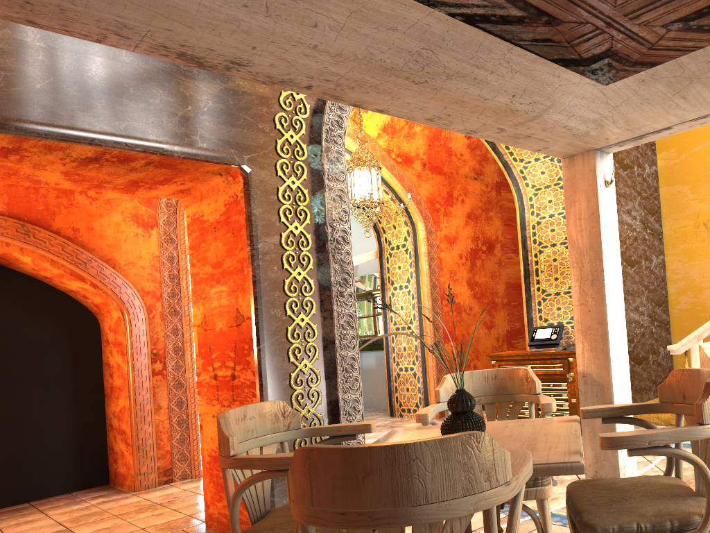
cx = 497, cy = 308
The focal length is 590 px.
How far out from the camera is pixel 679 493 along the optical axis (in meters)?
2.50

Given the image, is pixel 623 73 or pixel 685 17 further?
pixel 623 73

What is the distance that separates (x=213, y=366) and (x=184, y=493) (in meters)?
2.24

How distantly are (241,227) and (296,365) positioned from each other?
42.3 inches

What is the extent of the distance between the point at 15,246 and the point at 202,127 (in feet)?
10.7

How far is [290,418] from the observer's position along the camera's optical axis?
3.03m

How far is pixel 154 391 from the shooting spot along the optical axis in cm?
654

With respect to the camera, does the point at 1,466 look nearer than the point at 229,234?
No

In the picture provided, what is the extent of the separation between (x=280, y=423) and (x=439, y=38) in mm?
1969

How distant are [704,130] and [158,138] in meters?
7.11

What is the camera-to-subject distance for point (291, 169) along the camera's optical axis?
444cm

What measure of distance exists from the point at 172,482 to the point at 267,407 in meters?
4.64

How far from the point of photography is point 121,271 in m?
6.38

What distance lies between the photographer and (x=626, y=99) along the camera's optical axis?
2977 mm

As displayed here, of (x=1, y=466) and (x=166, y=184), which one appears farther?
(x=1, y=466)

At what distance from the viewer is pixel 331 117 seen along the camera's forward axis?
15.1ft

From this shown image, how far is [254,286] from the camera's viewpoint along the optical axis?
4178mm

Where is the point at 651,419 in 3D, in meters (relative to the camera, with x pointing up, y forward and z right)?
(-1.38, 7.39, 1.95)

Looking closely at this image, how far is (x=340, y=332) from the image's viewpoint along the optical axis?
4542 millimetres

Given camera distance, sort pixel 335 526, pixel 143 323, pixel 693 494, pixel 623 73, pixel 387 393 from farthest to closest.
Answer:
1. pixel 387 393
2. pixel 143 323
3. pixel 623 73
4. pixel 693 494
5. pixel 335 526

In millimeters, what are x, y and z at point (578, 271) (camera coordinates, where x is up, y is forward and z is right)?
(239, 3729, 509)

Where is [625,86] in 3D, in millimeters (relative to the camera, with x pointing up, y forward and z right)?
(1079, 2868, 605)

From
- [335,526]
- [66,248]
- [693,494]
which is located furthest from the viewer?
[66,248]
